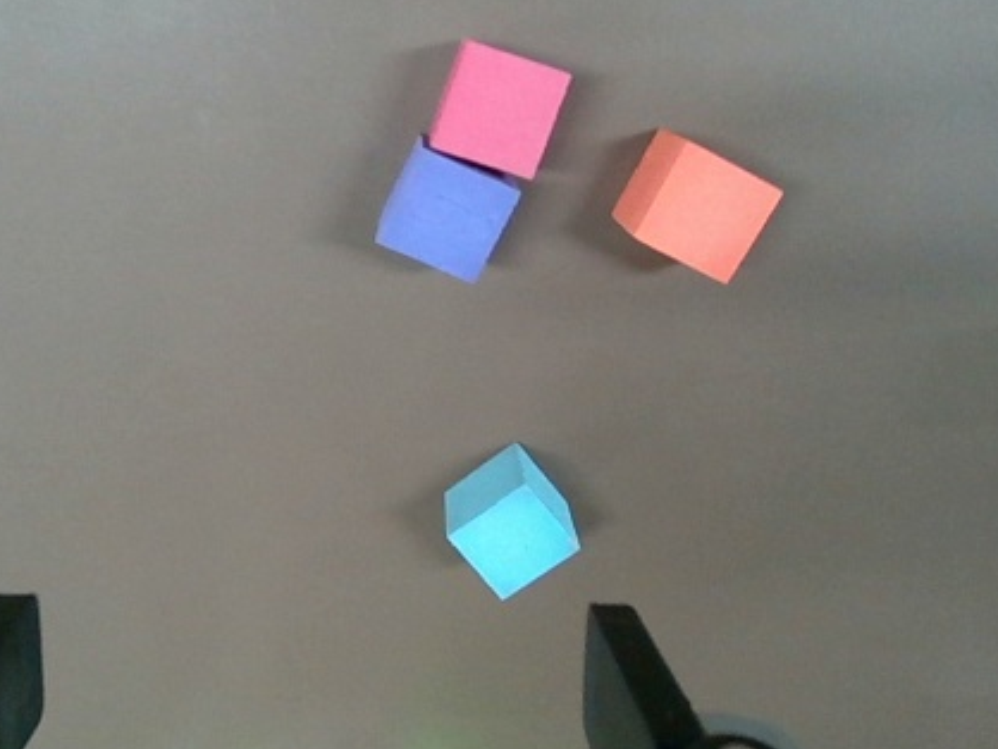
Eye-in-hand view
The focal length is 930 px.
Which side of the fingers is the orange block at (691, 206) on, and how far over?
a. right: 7.3 in b. left: 7.3 in
Answer:
a
Based on the hand-eye camera, up or down to aim at the crimson foam cube at (500, 101)?
a. up b. down
Answer:
a
Am I to the right of the sky-blue block at (512, 528), meaning I should slide left?
a. Yes b. No
Answer:
b
Relative to the hand, does the crimson foam cube at (500, 101) fall on the left or right?
a. right b. left
Answer:
a
